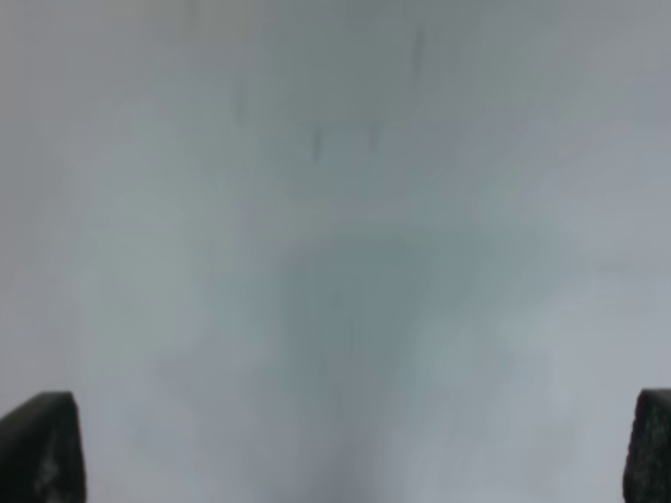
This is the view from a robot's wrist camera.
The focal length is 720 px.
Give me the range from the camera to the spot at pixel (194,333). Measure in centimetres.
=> 29.6 centimetres
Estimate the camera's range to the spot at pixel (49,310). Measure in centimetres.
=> 29.6 centimetres
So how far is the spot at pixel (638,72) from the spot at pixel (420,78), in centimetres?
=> 7.5 centimetres
